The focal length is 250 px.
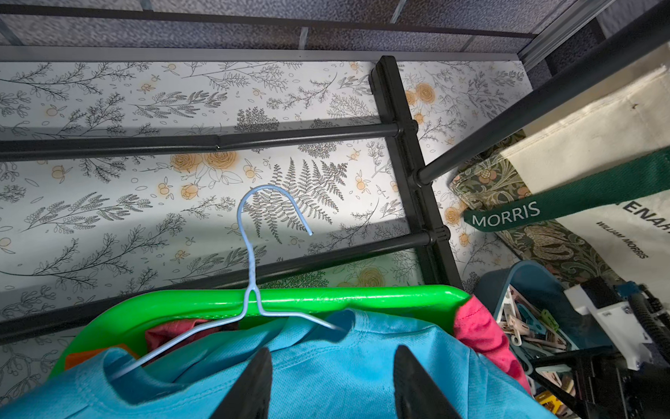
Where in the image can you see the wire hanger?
(252, 259)

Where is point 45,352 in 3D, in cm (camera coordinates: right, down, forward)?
(-26.8, 12.3, 22.7)

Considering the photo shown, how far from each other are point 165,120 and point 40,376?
0.266 meters

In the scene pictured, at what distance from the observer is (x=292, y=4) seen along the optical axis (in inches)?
14.16

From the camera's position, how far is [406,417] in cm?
7.8

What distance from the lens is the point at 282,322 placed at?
0.223 metres

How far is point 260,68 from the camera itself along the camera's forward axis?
37.1 cm

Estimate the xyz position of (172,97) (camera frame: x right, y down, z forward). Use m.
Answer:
(-0.207, -0.133, 0.321)

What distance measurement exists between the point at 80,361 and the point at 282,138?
26.3 centimetres

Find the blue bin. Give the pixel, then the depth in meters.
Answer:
(531, 274), 0.368 meters

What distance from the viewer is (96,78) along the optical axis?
0.981 feet

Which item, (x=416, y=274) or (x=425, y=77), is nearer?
(x=416, y=274)

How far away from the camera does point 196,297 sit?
191mm

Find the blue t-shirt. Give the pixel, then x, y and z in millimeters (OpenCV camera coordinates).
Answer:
[465, 380], at (112, 137, 218)

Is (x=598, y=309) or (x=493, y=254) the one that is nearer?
(x=598, y=309)

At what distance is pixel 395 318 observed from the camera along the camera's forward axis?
0.775 feet

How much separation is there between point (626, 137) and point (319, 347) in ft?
1.179

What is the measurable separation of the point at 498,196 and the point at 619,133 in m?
0.139

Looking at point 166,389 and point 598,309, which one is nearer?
point 166,389

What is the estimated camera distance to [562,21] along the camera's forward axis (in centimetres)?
54.4
